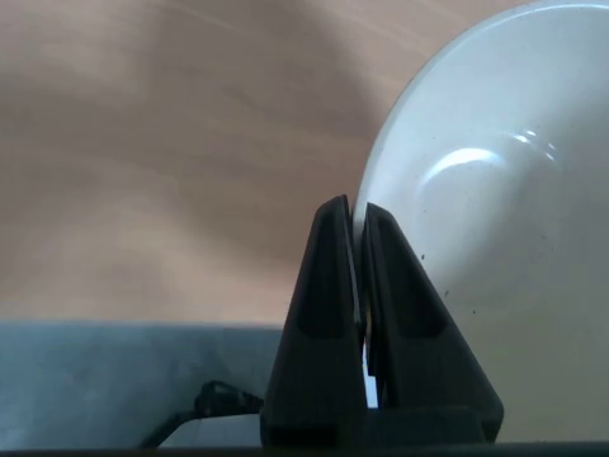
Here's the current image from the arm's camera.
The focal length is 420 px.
The spot at <86, 389> and the large bowl located at <553, 229>: which of them is farther from the lens? -> spot at <86, 389>
The spot at <560, 19> and the spot at <391, 309>: which of them is farther from the lens? -> spot at <560, 19>
The spot at <428, 105> and the spot at <579, 265>: which of them is farther from the lens? -> spot at <579, 265>
The spot at <550, 418> and the spot at <542, 230>: which of them is farther from the lens? -> spot at <542, 230>
Distance, the large bowl located at <553, 229> to the spot at <560, 19> (inches)? Digits only. -> 3.2
